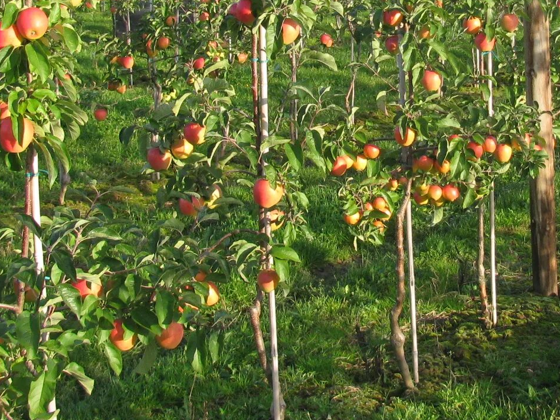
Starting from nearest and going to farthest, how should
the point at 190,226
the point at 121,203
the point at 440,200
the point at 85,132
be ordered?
the point at 190,226 < the point at 440,200 < the point at 121,203 < the point at 85,132

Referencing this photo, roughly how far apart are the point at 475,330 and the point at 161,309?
2.66 meters

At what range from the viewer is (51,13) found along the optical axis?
2552 mm

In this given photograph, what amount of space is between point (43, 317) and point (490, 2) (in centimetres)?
285

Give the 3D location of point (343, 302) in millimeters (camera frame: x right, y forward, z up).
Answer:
(385, 5274, -551)

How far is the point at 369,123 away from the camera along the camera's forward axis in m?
8.79

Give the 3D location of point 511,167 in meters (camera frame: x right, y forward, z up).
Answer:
(1.35, 4.96, 0.25)

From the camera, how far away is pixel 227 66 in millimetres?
3912

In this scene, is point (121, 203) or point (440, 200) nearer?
point (440, 200)

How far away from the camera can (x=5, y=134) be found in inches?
102

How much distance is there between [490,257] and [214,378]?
1.80 m

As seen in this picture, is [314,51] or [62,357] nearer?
[62,357]

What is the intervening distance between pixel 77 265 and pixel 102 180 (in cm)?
518

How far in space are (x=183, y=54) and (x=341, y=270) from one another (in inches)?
87.0

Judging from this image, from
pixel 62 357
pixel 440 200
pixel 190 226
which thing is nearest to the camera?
pixel 62 357

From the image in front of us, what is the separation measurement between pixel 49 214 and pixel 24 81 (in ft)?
9.80

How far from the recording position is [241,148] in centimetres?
336

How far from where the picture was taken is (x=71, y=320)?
2810 mm

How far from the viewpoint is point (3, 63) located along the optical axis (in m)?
2.56

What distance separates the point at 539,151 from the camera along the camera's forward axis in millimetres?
4746

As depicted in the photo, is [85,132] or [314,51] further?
[85,132]

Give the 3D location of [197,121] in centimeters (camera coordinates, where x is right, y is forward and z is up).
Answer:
(-34, 362, 37)

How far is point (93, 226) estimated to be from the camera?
9.55ft
